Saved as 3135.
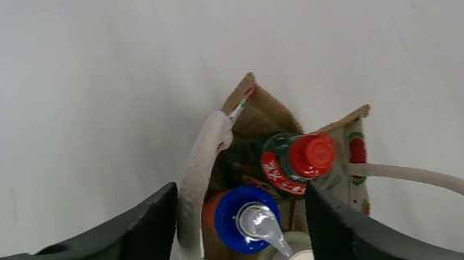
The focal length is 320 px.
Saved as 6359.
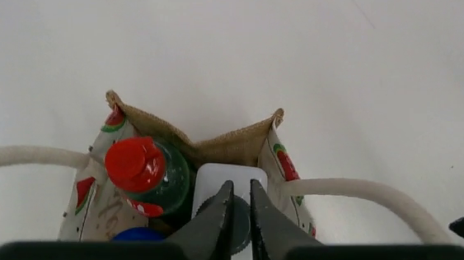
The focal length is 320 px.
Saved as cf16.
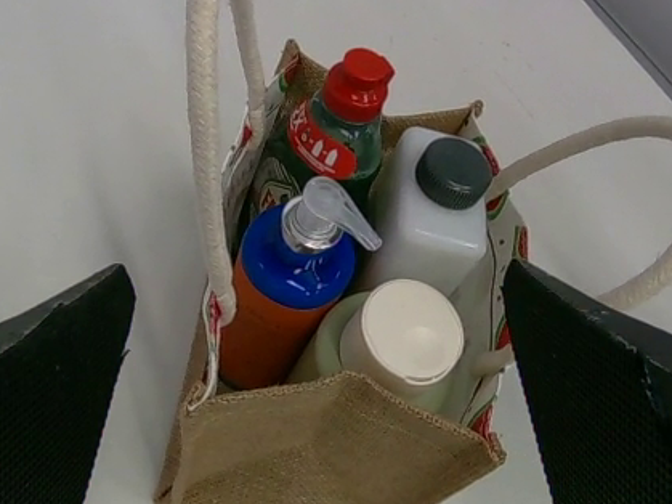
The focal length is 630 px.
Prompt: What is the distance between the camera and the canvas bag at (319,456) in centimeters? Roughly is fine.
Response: 30

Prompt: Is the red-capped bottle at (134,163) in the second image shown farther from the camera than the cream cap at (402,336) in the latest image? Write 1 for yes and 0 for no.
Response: 0

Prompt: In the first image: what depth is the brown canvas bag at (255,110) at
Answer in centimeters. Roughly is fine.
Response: 29

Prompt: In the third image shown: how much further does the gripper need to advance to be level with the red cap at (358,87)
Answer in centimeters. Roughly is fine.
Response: 14

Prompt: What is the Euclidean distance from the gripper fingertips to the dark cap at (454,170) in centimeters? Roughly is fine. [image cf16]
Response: 17

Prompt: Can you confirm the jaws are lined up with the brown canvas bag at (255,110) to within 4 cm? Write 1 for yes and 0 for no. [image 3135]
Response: 0

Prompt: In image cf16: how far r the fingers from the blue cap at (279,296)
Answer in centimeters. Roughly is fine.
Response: 14

